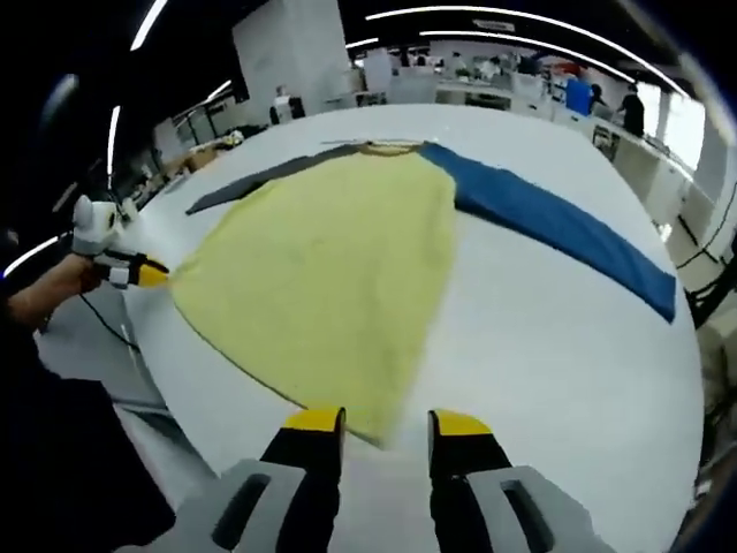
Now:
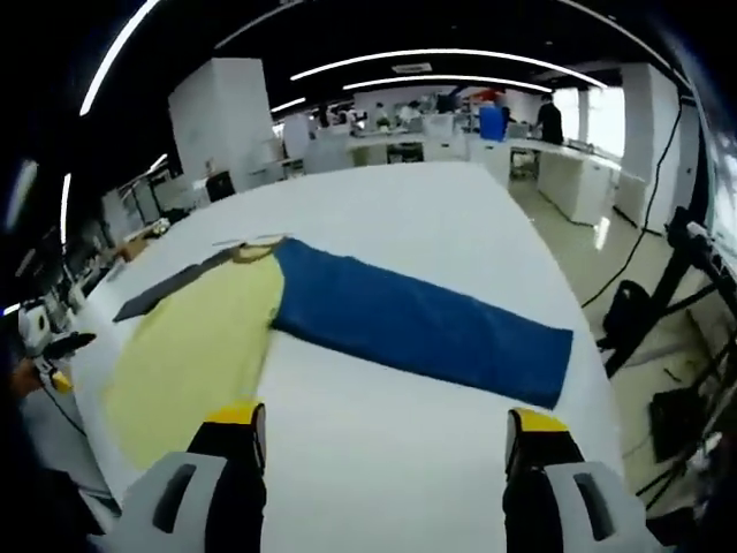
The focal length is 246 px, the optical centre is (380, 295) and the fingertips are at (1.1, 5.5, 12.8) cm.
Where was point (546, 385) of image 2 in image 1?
[667, 306]
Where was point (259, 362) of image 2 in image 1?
[451, 238]
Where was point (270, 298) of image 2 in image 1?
[437, 185]
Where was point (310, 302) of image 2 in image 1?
[488, 195]
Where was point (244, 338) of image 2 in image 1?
[416, 216]
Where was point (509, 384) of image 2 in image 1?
[648, 295]
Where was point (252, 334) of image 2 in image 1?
[428, 213]
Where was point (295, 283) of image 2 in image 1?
[461, 178]
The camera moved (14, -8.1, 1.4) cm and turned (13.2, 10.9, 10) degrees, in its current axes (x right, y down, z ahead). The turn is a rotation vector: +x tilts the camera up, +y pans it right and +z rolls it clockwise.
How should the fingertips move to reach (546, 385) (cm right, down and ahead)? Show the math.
Match in image 1: (667, 306)
Lens distortion: too large to triangulate
Estimated depth ≈ 16.1 cm
Right of the camera ≈ 13.8 cm
Down from the camera ≈ 7.5 cm
Offset = (right, down, depth) − fingertips = (13.8, 7.5, 16.1) − (1.1, 5.5, 12.8) = (12.7, 2.0, 3.3) cm
Between the fingers? no
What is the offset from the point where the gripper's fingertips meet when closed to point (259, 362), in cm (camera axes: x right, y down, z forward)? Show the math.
Match in image 1: (451, 238)
Lens distortion: too large to triangulate
Estimated depth ≈ 22.2 cm
Right of the camera ≈ -12.3 cm
Down from the camera ≈ 6.8 cm
Offset = (right, down, depth) − fingertips = (-12.3, 6.8, 22.2) − (1.1, 5.5, 12.8) = (-13.4, 1.3, 9.4) cm
Between the fingers? no
